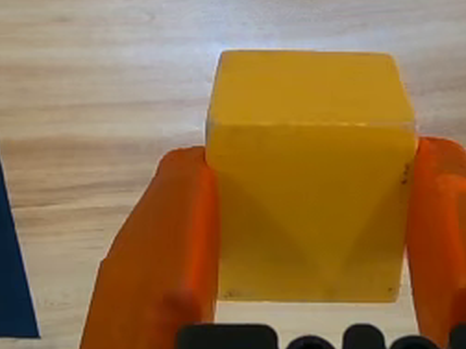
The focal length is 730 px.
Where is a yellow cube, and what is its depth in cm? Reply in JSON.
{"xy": [311, 133], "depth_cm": 13.2}
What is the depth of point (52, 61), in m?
0.274
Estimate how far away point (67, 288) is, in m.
0.315
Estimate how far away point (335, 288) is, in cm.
14.8
